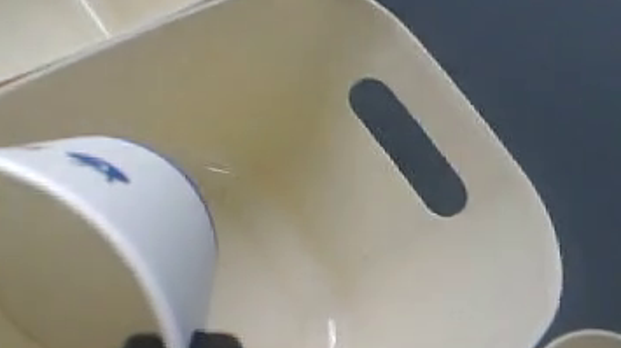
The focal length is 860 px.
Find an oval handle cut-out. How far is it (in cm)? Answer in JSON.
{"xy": [375, 105], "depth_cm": 41.2}
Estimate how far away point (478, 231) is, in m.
0.38
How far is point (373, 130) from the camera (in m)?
0.42
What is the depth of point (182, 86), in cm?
38.1
